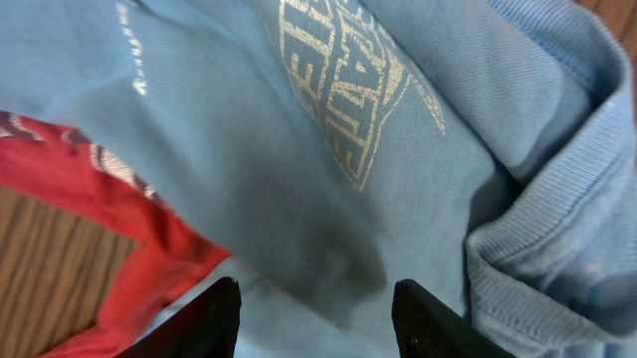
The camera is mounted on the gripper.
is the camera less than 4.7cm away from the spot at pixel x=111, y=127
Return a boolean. false
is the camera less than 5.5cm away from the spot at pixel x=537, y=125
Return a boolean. false
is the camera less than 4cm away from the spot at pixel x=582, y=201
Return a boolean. false
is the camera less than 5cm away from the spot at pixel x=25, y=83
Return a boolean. false
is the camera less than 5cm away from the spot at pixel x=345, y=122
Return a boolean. false
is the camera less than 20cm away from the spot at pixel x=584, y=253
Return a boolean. true
